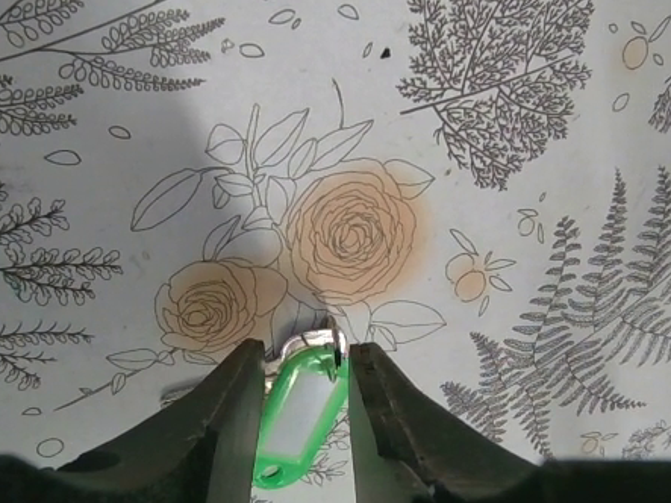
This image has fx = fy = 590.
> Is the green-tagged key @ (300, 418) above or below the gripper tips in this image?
below
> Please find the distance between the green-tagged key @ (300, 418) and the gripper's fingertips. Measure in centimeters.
3.3
